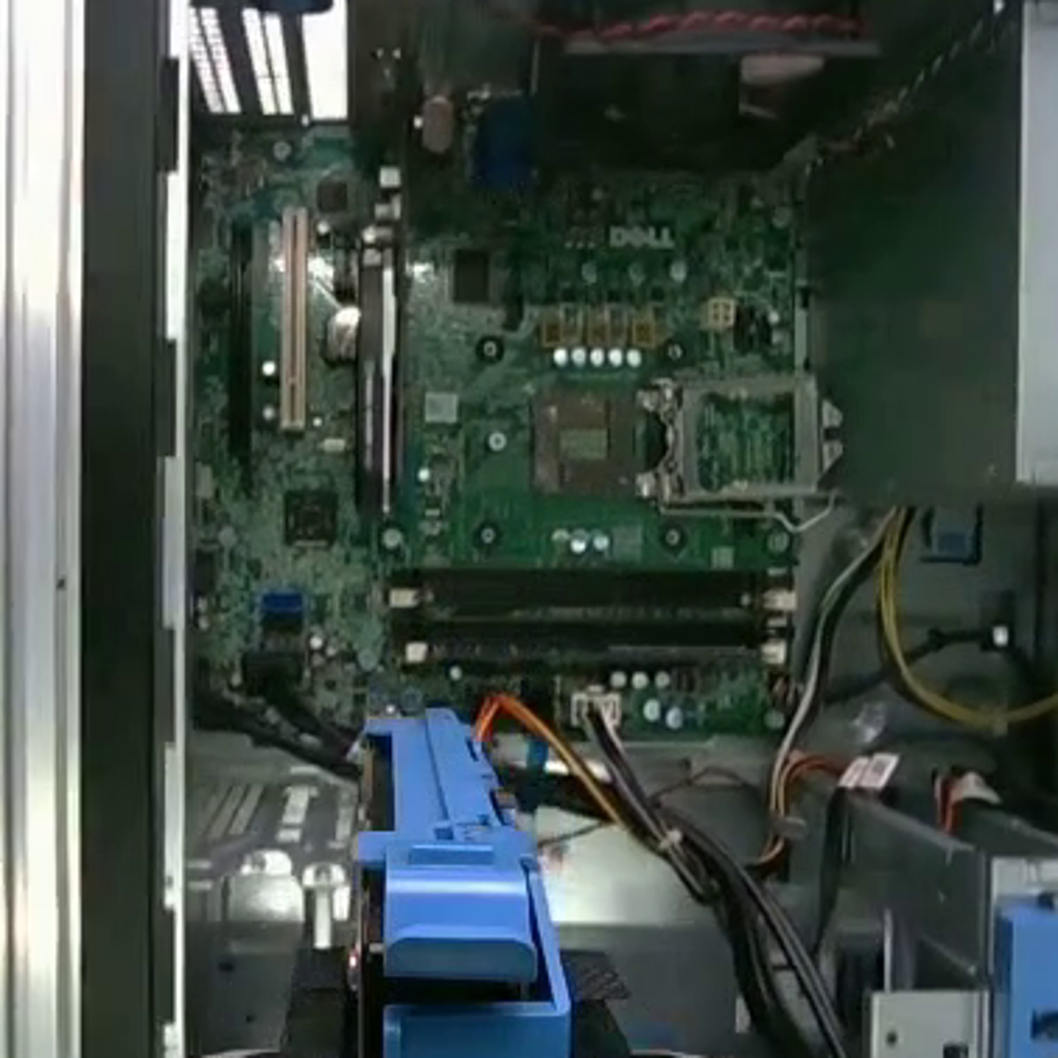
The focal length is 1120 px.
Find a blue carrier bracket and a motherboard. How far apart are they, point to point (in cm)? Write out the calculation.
Blue carrier bracket: at (477, 1017), depth ~ 12.5 cm
Motherboard: at (508, 424), depth ~ 44.8 cm
Difference in the image plane ~ 11.9 cm
Depth difference = 44.8 - 12.5 = 32.3 cm
Total distance = sqrt(difference in the image plane**2 + depth difference**2) = sqrt(11.9**2 + 32.3**2) = 34.4 cm
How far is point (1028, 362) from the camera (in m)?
0.31
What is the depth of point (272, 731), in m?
0.40
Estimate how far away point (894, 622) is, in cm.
42.4
